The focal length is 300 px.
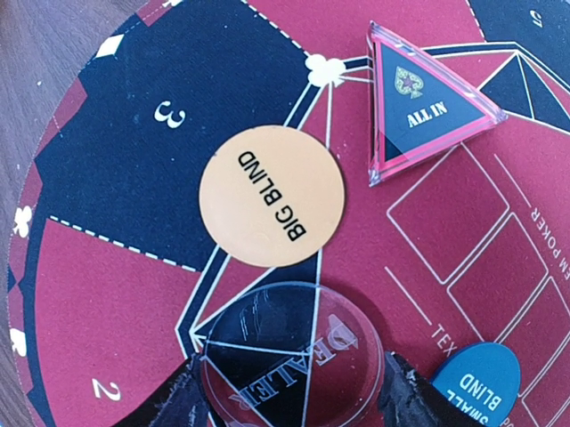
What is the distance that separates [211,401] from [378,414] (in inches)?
2.38

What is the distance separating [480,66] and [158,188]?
0.494ft

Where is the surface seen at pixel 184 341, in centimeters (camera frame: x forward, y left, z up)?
(9.7, 3.7, -4.7)

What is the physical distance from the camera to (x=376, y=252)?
0.330ft

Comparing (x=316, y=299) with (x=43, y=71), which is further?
(x=43, y=71)

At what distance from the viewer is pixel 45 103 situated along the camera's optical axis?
0.114 metres

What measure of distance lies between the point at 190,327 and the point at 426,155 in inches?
4.09

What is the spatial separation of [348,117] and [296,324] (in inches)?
2.98

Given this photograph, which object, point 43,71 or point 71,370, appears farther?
point 43,71

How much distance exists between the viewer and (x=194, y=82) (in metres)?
0.110

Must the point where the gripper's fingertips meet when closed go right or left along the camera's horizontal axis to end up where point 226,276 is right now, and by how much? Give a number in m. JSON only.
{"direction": "left", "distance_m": 0.023}

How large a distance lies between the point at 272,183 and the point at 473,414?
4.78 inches

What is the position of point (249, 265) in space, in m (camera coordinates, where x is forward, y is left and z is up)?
(0.101, 0.013, -0.018)

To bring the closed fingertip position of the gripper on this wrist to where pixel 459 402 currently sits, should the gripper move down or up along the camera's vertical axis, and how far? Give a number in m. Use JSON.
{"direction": "down", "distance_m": 0.020}

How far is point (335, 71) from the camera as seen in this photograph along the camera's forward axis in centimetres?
11.0

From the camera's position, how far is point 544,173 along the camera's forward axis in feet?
0.340

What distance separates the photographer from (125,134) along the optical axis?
10.8cm

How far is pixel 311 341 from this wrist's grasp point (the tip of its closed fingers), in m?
0.013

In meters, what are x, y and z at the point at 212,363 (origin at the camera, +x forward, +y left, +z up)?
(0.093, 0.026, -0.052)

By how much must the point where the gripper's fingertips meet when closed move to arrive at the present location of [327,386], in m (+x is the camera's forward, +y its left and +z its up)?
(-0.001, -0.011, -0.005)

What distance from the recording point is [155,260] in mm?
101

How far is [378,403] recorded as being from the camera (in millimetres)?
90

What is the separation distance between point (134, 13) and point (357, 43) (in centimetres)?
11.3

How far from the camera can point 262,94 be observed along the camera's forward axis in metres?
0.109
